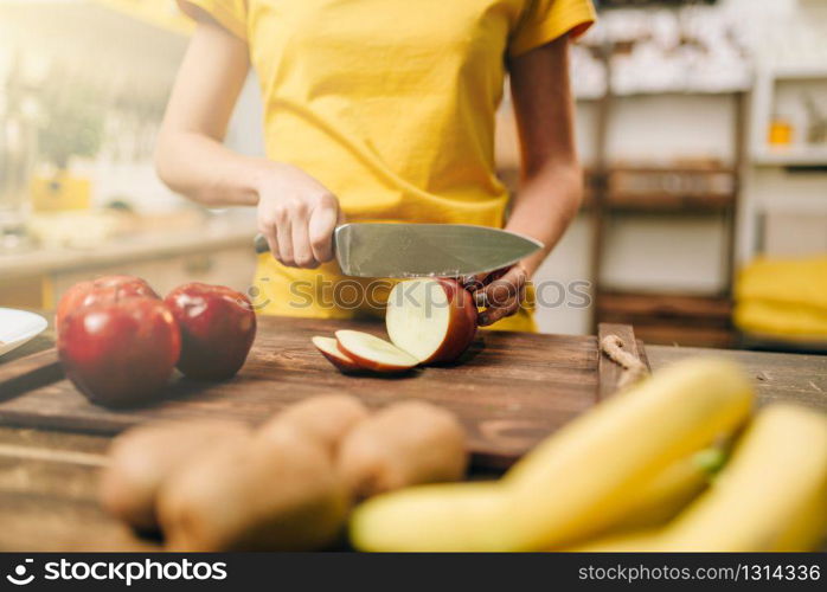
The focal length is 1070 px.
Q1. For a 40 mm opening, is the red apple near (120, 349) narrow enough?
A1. no

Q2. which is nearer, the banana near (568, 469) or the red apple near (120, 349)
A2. the banana

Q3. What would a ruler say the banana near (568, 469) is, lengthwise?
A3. about 215 mm

